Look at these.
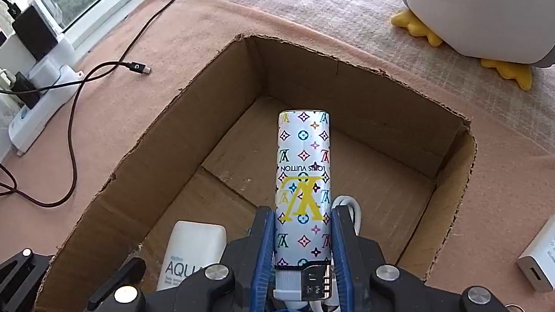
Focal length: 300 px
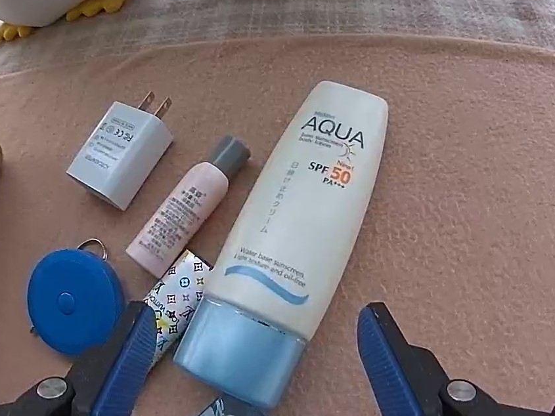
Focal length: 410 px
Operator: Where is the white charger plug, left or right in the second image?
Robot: left
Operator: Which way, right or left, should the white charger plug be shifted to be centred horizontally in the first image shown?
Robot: left
